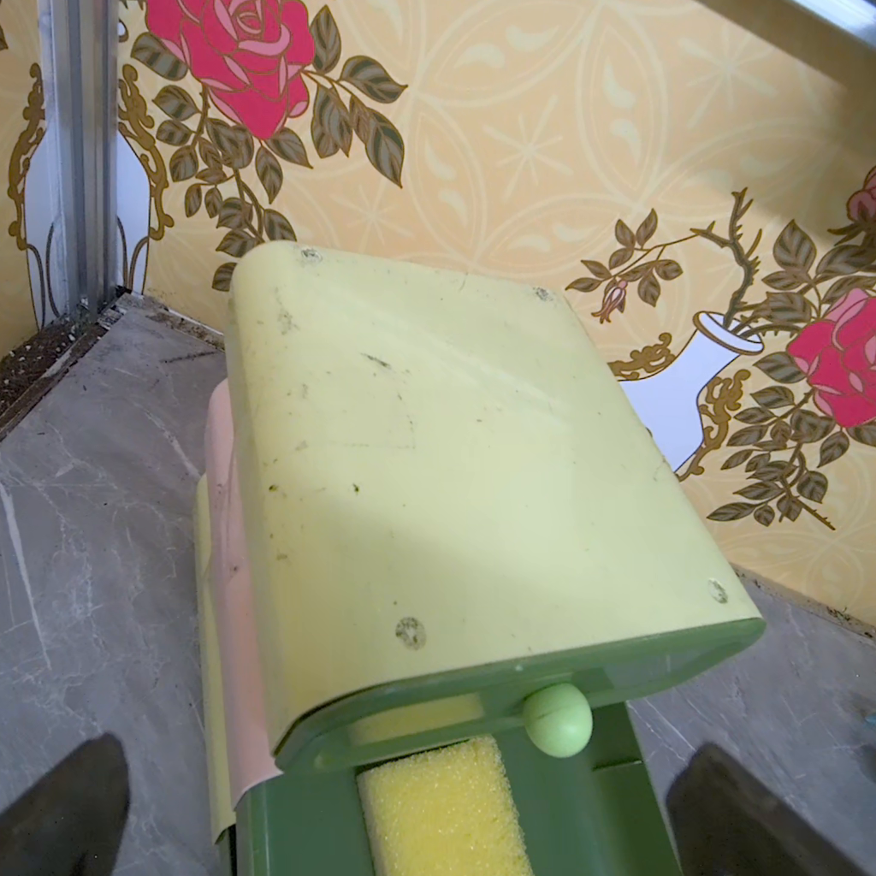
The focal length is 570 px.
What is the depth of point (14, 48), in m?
0.378
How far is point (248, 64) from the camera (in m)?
0.421
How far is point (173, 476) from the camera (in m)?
0.440
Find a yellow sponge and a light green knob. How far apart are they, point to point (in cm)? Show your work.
Yellow sponge: pixel (444, 825), depth ≈ 25.5 cm
Light green knob: pixel (558, 719), depth ≈ 19.7 cm
Gap across the image ≈ 7.8 cm
Depth gap = 25.5 − 19.7 = 5.8 cm
Distance = √(gap across the image² + depth gap²) = √(7.8² + 5.8²) = 9.7 cm
